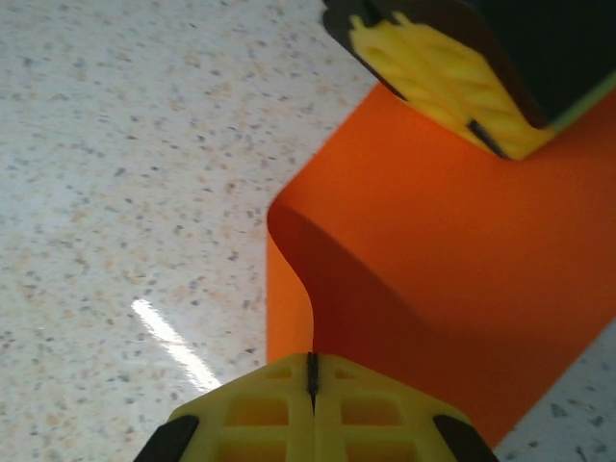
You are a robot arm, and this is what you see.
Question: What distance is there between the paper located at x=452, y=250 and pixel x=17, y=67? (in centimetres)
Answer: 20 centimetres

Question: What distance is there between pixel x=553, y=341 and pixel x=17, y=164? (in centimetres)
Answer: 21 centimetres

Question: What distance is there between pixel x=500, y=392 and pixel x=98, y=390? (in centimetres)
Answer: 14 centimetres

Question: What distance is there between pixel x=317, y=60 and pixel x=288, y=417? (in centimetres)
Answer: 12 centimetres

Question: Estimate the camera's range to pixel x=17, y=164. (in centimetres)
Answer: 16 centimetres

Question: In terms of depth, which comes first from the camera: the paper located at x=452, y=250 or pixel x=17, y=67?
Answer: The paper located at x=452, y=250

